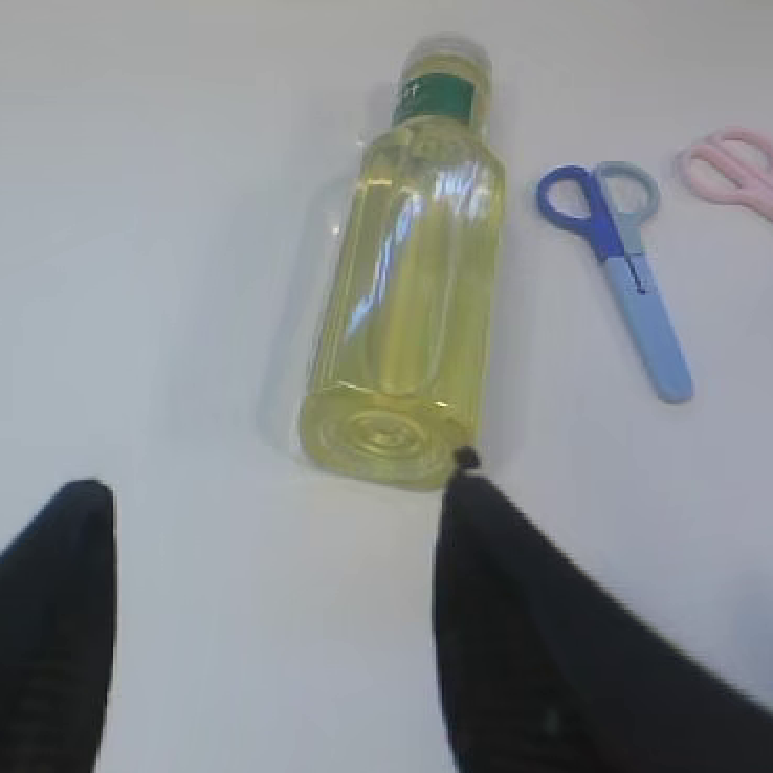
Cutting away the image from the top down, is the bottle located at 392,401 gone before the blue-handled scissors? no
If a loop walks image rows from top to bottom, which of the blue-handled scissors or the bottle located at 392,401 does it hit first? the blue-handled scissors
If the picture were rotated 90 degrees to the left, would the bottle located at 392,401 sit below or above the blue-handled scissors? below
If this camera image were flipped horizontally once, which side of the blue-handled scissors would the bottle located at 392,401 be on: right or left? right
